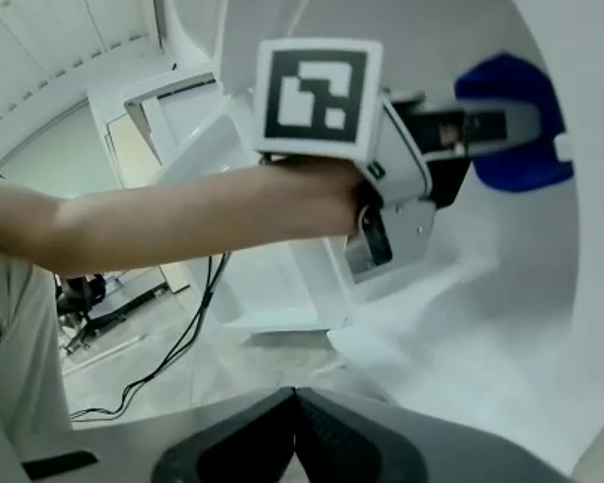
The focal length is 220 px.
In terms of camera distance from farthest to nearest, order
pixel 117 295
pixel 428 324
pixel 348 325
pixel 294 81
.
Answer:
1. pixel 117 295
2. pixel 348 325
3. pixel 428 324
4. pixel 294 81

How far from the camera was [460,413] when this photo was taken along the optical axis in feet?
0.383

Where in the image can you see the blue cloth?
[522,161]

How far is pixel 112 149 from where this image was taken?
6.173 ft

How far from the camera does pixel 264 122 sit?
0.388ft

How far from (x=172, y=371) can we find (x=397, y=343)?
54.8cm

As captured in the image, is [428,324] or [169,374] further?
[169,374]

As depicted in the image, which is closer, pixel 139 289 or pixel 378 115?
pixel 378 115

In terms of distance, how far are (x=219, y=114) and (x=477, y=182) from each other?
0.323m

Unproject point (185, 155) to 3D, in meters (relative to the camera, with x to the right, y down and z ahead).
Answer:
(-0.179, -0.140, 0.327)

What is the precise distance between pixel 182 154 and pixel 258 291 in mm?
264

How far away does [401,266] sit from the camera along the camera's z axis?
6.29 inches

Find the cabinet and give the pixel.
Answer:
(525, 306)

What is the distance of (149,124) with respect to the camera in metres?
0.607

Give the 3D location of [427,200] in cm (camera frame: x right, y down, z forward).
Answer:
(8.5, -3.0, 14.6)

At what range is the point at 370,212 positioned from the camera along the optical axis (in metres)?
0.153

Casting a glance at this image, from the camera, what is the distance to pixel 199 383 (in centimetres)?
37.5

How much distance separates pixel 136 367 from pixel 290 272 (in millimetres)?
690

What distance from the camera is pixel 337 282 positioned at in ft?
0.922
